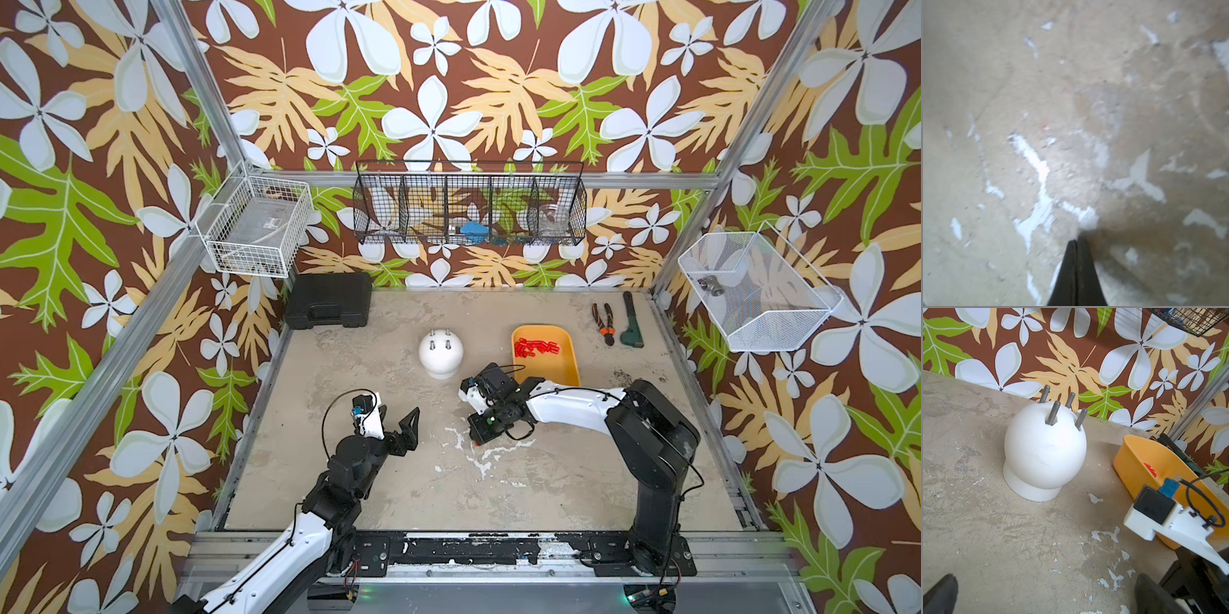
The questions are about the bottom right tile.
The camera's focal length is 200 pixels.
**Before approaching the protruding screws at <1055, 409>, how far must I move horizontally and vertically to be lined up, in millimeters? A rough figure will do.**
right by 9 millimeters and up by 42 millimeters

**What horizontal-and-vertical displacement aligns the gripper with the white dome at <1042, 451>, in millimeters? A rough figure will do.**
left by 6 millimeters and up by 0 millimeters

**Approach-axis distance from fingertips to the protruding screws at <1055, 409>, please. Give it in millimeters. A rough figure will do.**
184 millimeters

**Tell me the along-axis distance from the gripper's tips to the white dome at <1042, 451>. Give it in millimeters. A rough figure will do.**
163 millimeters

